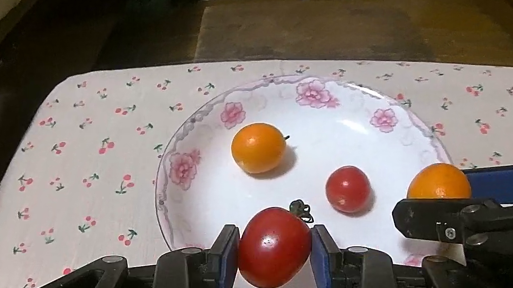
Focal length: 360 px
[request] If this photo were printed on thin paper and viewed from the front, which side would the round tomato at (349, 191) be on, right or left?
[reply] right
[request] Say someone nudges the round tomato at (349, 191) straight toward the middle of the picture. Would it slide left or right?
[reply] left
